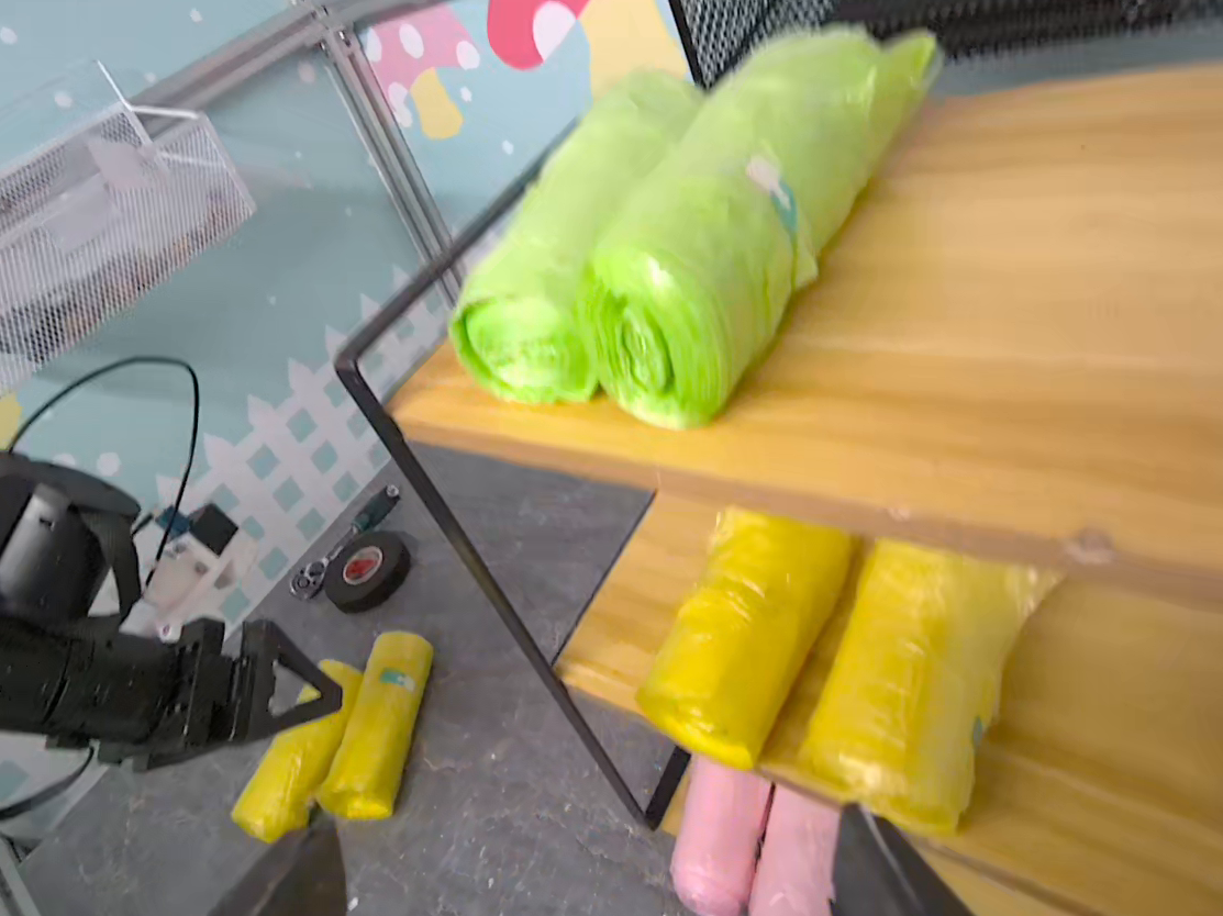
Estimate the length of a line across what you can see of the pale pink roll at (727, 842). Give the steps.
True span ≈ 4.3 cm
Endpoints: (679, 833), (756, 848)
Apparent span = √((756 - 679)² + (848 - 833)²) = 78 px
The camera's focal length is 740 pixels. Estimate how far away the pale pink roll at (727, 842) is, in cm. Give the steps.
Depth = focal length · true span / apparent span = 740 · 4.3 / 78 = 40.8 cm
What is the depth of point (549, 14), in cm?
66.4
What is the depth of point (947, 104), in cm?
27.9
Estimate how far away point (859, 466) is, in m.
0.175
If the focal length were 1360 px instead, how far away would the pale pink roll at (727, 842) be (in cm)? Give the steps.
Depth = focal length · true span / apparent span = 1360 · 4.3 / 78 = 75.0 cm
